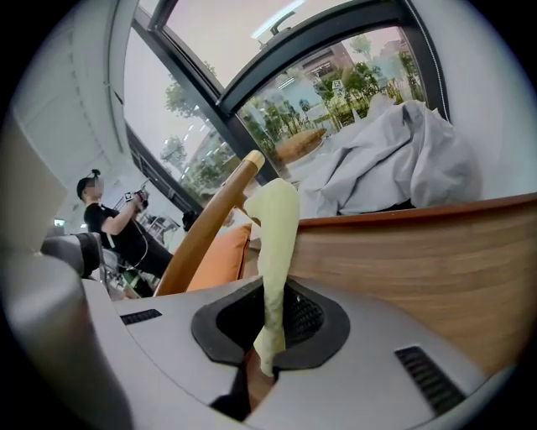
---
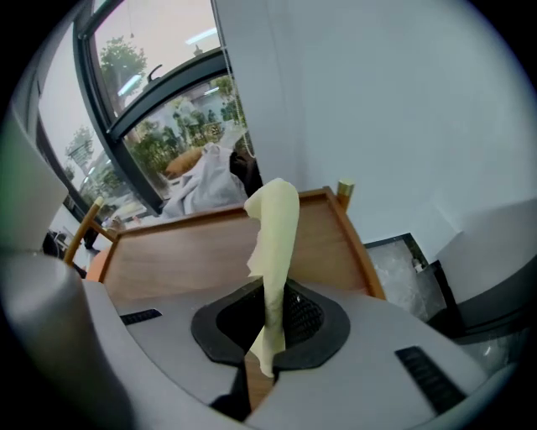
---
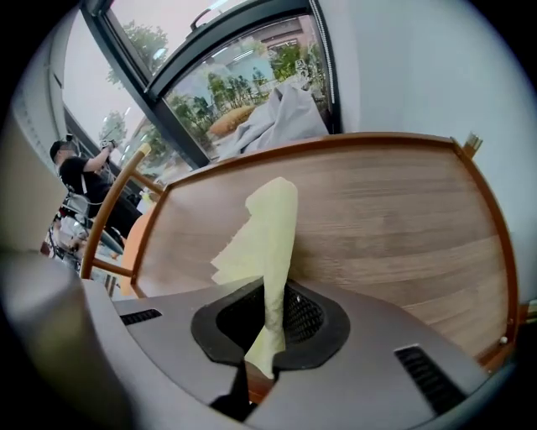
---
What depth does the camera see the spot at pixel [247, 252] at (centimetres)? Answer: Roughly 13.3 cm from the viewpoint.
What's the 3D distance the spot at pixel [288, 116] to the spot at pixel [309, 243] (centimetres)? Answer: About 34.0 cm, straight-line.
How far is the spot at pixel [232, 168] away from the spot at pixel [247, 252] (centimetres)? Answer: Looks like 15.8 cm.
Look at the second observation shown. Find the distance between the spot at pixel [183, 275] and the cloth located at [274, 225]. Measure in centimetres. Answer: About 18.2 cm apart.
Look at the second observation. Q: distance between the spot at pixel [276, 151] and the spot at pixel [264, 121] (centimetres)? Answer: The distance is about 7.8 cm.
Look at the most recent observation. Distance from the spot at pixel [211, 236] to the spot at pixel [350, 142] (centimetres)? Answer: Roughly 22.8 cm in a straight line.
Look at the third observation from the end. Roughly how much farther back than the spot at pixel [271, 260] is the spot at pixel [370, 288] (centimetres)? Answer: by 2.1 cm
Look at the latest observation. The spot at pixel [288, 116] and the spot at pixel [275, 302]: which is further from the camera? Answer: The spot at pixel [288, 116], I'd say.
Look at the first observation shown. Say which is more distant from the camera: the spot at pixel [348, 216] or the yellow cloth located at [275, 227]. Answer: The spot at pixel [348, 216], by depth.
